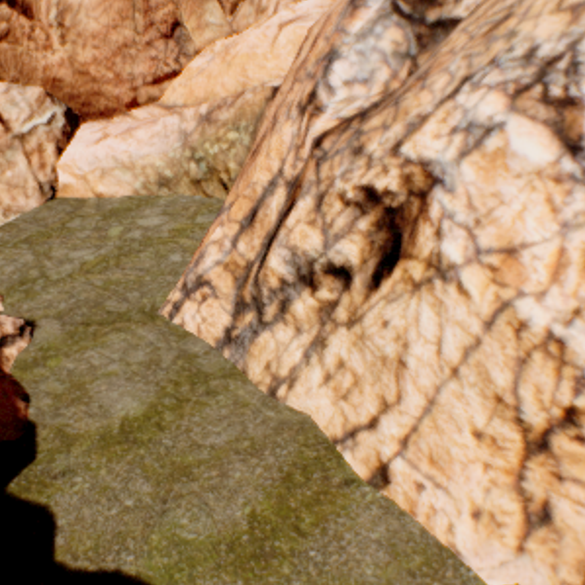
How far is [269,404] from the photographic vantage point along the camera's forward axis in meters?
11.0

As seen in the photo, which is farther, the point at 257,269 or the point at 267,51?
the point at 267,51

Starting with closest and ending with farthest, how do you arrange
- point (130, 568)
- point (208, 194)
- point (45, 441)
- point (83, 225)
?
point (130, 568)
point (45, 441)
point (83, 225)
point (208, 194)

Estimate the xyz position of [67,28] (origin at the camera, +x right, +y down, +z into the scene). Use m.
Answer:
(-7.83, -9.07, 20.87)

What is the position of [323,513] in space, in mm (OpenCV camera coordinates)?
(366, 3096, 8818)

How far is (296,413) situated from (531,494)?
12.4 ft

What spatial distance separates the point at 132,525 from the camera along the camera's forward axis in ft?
27.3

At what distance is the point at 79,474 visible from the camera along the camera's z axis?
912 cm

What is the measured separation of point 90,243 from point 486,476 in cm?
1248

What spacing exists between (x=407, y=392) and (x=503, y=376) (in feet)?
4.78

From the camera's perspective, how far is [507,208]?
8.23 meters

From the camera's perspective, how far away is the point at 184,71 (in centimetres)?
2423

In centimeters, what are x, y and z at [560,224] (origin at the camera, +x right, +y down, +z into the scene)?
(292, -74, 790)

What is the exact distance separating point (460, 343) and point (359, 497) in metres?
2.65

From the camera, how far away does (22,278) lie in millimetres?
15070

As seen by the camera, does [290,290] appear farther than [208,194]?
No

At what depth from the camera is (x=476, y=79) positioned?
892 cm

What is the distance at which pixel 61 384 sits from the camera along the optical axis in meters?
11.1

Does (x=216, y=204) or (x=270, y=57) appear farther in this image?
(x=270, y=57)

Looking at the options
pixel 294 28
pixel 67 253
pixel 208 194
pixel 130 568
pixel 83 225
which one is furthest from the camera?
pixel 294 28

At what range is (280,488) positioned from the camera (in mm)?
9199

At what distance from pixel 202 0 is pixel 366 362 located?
2043 cm

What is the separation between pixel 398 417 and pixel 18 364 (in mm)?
7297
